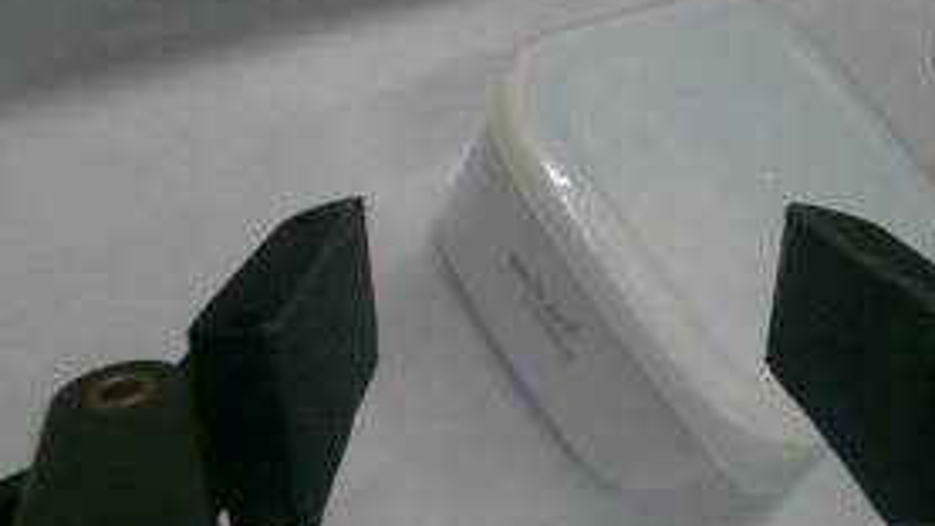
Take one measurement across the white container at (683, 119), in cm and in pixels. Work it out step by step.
Real size ≈ 12.9 cm
Opposite edges: (523, 381), (857, 92)
Apparent size = sqrt((857 - 523)^2 + (381 - 92)^2) = 442 px
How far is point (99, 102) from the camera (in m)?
0.192
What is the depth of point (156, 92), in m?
0.200
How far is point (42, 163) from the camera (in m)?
0.178
